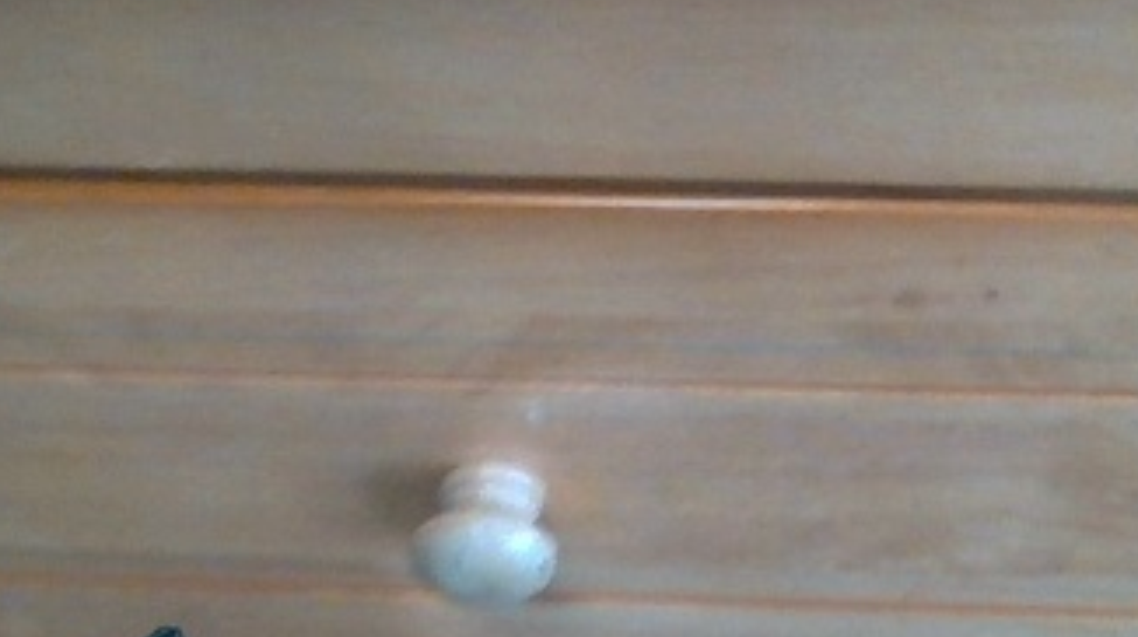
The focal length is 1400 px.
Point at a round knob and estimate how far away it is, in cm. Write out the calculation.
Position in the image: (481, 554)
Edge pixels: (484, 463), (484, 603)
Size in the image = 603 − 463 = 140 px
Actual size ≈ 2.4 cm
Distance from the camera = focal length × actual size / size in the image = 1400 × 2.4 / 140 = 24.0 cm
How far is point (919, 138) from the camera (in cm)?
17.5
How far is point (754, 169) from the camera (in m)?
0.181
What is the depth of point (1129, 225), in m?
0.187
